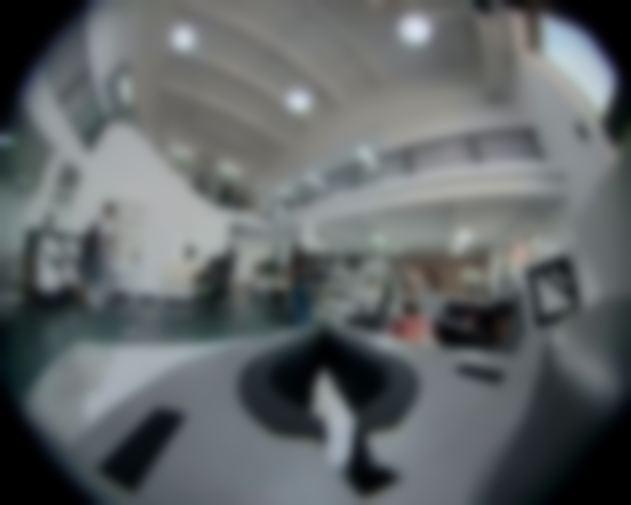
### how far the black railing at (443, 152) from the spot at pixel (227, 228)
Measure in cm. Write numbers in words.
Four hundred eighty-nine centimetres

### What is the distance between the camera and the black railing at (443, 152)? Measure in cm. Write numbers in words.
Two hundred one centimetres

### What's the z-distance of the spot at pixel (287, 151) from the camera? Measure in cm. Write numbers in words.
Five hundred forty-seven centimetres

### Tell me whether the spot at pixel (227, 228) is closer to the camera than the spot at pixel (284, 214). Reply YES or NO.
YES

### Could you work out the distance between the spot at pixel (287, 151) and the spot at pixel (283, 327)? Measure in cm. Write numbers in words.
Six hundred thirty-eight centimetres

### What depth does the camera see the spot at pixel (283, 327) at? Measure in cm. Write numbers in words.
Two hundred forty-two centimetres

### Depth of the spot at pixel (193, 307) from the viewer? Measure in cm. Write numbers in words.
Two hundred thirty-five centimetres

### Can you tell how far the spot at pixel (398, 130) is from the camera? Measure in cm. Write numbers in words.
Two hundred sixty-five centimetres

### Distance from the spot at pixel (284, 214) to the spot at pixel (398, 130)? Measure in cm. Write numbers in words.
Three hundred eighty-four centimetres

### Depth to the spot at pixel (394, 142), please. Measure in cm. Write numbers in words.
Two hundred seventy-one centimetres

